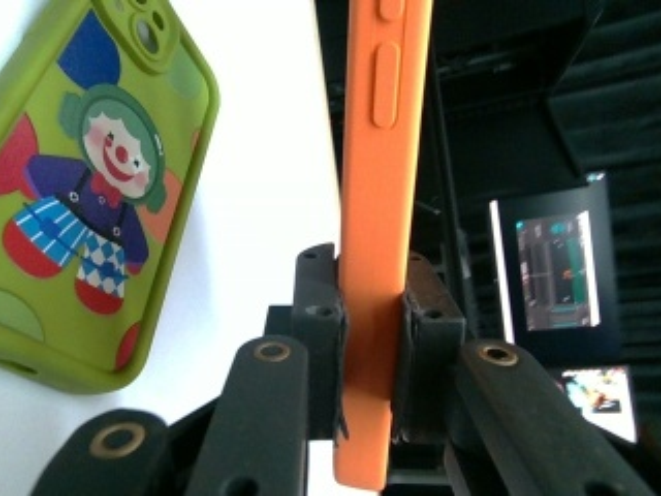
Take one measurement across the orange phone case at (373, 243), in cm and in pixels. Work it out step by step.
Physical size: about 1.2 cm
Opposite edges: (342, 242), (408, 245)
Size in the image = sqrt((408 - 342)^2 + (245 - 242)^2) = 66 px
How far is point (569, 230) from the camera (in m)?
1.188
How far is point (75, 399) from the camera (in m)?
0.136
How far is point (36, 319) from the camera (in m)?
0.115
